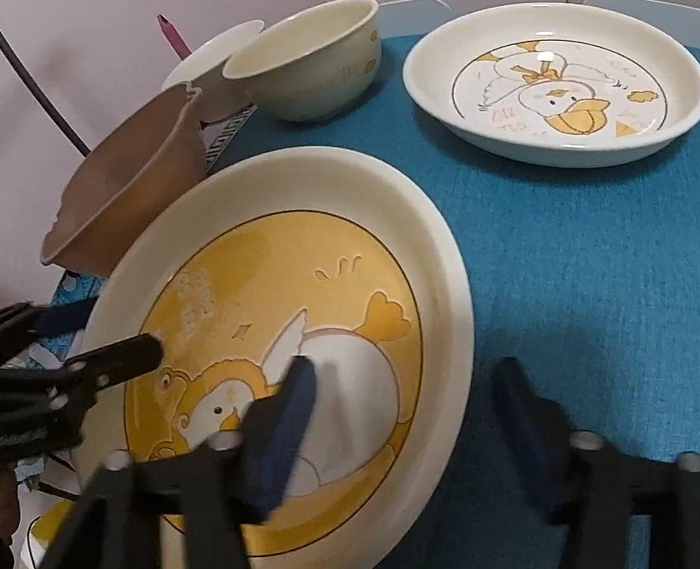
[request] Is it the case that point column 225, row 172 lies farther from the camera than point column 287, row 555? (Y/N)
[reply] Y.
[request] What distance is point column 695, row 145 from the camera at? Reply in plain English.
[reply] 0.132 metres or so.
[request] i need the depth for point column 148, row 444
Reply in plain English.
[reply] Depth: 0.163 metres.
[request] For this image, determine the depth of point column 406, row 35. Reply in plain English.
[reply] Looks like 0.278 metres.
